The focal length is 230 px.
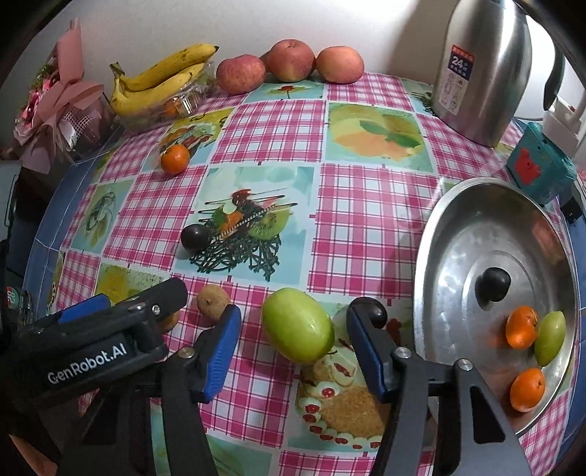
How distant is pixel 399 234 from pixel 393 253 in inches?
0.72

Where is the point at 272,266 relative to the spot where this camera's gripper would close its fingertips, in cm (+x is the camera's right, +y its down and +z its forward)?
(-1.6, -2.6, 4.3)

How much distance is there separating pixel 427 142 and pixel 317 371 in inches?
10.12

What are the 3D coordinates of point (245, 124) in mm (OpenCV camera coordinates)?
(-58, -158, 243)

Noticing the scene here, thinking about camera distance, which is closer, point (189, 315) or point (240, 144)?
point (189, 315)

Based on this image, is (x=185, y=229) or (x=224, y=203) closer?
(x=185, y=229)

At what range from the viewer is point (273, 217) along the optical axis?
7.43 inches

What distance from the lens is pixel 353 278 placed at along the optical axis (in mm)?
160

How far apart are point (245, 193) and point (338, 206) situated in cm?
8.7

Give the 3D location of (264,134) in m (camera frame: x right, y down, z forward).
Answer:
(-0.031, -0.135, 0.231)

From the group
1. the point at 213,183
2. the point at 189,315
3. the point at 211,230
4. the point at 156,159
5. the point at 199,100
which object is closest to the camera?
the point at 189,315

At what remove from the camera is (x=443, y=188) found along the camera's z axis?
0.178 m

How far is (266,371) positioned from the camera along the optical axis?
14.3 cm

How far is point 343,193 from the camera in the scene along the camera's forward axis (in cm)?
18.9

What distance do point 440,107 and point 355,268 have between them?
0.878ft

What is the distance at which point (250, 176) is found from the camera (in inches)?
8.28

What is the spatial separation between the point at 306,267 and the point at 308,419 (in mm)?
114

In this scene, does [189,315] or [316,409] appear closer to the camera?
[316,409]

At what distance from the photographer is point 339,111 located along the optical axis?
234 mm

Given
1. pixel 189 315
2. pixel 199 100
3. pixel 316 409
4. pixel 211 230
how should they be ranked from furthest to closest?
pixel 199 100 → pixel 211 230 → pixel 189 315 → pixel 316 409

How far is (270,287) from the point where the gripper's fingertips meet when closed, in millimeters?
42

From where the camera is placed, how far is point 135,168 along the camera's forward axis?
25.4 centimetres

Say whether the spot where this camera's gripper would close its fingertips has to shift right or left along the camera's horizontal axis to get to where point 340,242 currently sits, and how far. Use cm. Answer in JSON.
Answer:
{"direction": "right", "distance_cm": 3.7}

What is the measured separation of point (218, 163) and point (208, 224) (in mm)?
78

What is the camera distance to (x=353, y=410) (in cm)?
12.4

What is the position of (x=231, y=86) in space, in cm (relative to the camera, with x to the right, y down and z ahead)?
(-9.3, -25.5, 26.8)

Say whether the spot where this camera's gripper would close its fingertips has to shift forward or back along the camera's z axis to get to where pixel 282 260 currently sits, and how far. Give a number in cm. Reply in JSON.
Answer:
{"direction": "forward", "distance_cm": 4.4}
